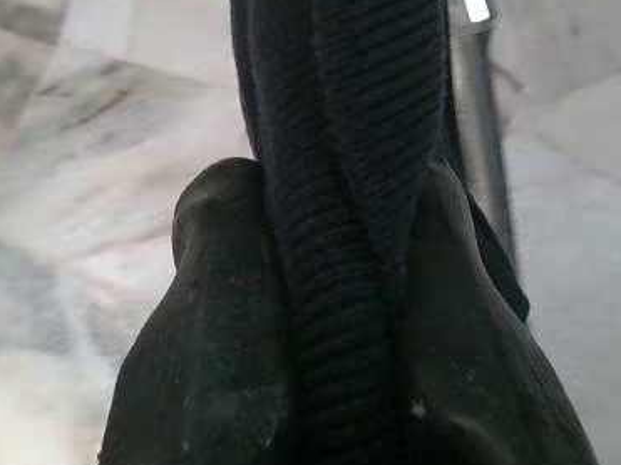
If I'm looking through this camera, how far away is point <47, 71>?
92.8 cm
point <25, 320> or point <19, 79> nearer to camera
point <25, 320>
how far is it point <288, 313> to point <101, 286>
77.0 cm
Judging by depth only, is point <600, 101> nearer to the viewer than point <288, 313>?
no
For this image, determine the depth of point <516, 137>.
83.0 cm
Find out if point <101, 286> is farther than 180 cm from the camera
no
